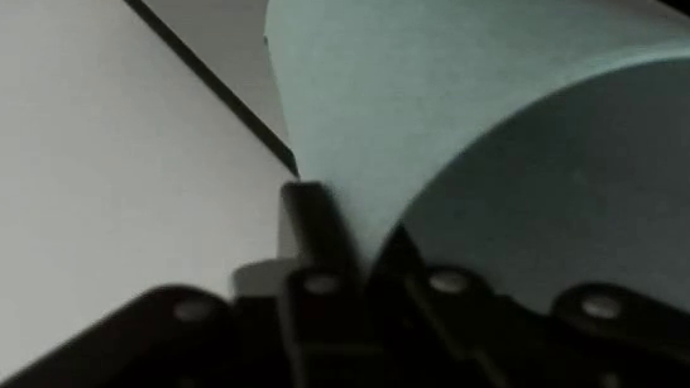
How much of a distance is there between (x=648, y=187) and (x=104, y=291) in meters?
0.514

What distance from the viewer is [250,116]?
527 mm

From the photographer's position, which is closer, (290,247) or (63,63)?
(290,247)

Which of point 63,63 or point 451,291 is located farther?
point 63,63

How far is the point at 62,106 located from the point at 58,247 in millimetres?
132

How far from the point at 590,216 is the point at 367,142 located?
79 millimetres

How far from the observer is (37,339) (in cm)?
65.1

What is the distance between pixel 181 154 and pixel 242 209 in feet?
0.236

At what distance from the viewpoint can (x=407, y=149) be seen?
5.83 inches

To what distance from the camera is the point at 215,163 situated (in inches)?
27.54

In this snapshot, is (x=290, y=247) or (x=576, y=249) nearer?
(x=290, y=247)

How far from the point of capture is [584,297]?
13.2cm

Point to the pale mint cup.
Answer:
(426, 37)

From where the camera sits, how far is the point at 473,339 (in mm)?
116

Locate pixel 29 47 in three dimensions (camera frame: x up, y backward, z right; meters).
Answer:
(0.130, -0.784, -0.278)

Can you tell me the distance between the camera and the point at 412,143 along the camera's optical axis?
148mm

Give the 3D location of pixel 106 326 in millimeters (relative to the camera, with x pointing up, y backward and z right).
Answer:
(-17, -113, -30)

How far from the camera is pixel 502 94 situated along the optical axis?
0.469 ft
